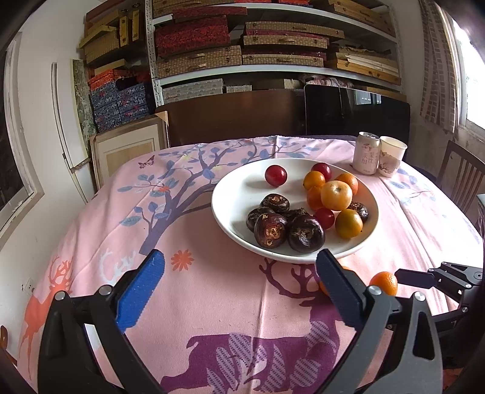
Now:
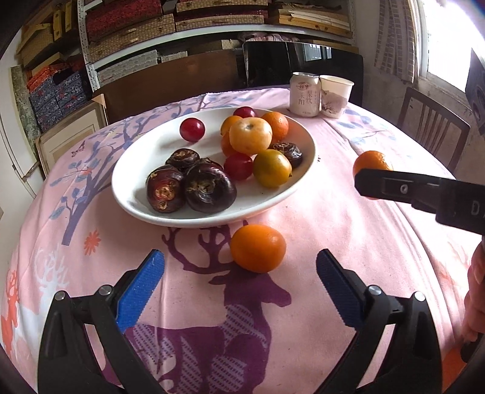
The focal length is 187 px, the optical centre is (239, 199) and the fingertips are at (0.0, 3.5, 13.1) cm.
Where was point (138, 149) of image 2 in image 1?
[228, 184]
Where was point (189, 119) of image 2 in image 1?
[275, 166]
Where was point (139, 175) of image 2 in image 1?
[233, 208]
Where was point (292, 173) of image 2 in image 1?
[362, 229]
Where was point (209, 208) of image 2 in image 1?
[305, 250]
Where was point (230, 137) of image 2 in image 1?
[321, 195]
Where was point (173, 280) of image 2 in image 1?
[271, 301]
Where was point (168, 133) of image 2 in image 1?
[254, 174]
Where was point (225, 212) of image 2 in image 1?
[314, 253]
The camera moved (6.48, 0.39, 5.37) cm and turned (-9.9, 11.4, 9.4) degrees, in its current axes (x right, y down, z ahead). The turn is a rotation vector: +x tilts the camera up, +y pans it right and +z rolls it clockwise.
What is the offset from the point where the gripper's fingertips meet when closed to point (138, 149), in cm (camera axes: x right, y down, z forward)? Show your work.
In image 1: (228, 184)
Lens distortion: too large to triangulate
Estimated depth ≈ 24.4 cm
Right of the camera ≈ -15.3 cm
Down from the camera ≈ -7.6 cm
Offset = (right, down, depth) - fingertips = (-15.3, -7.6, 24.4) - (0.0, 3.5, 13.1) = (-15.3, -11.1, 11.3) cm
Is that point where the fingertips would close? no
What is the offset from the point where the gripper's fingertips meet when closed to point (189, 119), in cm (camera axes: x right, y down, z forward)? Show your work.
In image 1: (275, 166)
Lens distortion: too large to triangulate
Estimated depth ≈ 26.0 cm
Right of the camera ≈ -7.6 cm
Down from the camera ≈ -12.3 cm
Offset = (right, down, depth) - fingertips = (-7.6, -12.3, 26.0) - (0.0, 3.5, 13.1) = (-7.6, -15.8, 12.9) cm
Is that point where the fingertips would close? no
